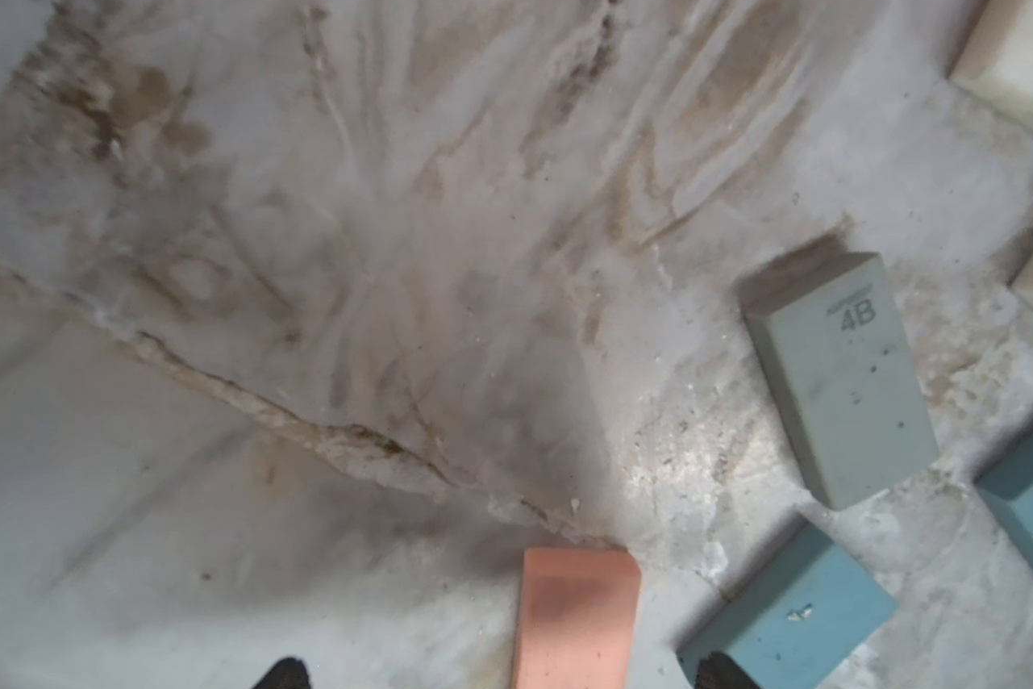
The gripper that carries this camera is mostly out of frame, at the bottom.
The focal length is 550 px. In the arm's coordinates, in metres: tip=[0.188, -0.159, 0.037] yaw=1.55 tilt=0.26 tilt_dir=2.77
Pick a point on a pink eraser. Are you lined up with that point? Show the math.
Pink eraser: pixel (574, 652)
Spot straight below the gripper: (493, 579)
Offset right in the image ~ 0.016 m
Offset up in the image ~ -0.011 m
Image right, in the arm's axes = (cos(yaw), sin(yaw)) = (cos(1.55), sin(1.55)) = (0.021, 1.000)
Image up, in the arm's axes = (-sin(yaw), cos(yaw)) = (-1.000, 0.021)
Move = offset right * image right + offset up * image up = 0.016 * (0.021, 1.000) + (-0.011) * (-1.000, 0.021) = (0.011, 0.016) m
Goal = tip + move = (0.188, -0.159) + (0.011, 0.016) = (0.199, -0.143) m
Distance to move = sqrt(0.011**2 + 0.016**2) = 0.019 m
Lined up (within 0.02 m)? 0.019 < 0.02, so yes
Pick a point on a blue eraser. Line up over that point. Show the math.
Blue eraser: pixel (786, 626)
Spot straight below the gripper: (493, 579)
Offset right in the image ~ 0.064 m
Offset up in the image ~ -0.008 m
Image right, in the arm's axes = (cos(yaw), sin(yaw)) = (cos(1.55), sin(1.55)) = (0.021, 1.000)
Image up, in the arm's axes = (-sin(yaw), cos(yaw)) = (-1.000, 0.021)
Move = offset right * image right + offset up * image up = 0.064 * (0.021, 1.000) + (-0.008) * (-1.000, 0.021) = (0.009, 0.064) m
Goal = tip + move = (0.188, -0.159) + (0.009, 0.064) = (0.197, -0.095) m
Distance to move = sqrt(0.009**2 + 0.064**2) = 0.065 m
Already lined up (within 0.02 m)? 0.065 >= 0.02, so no
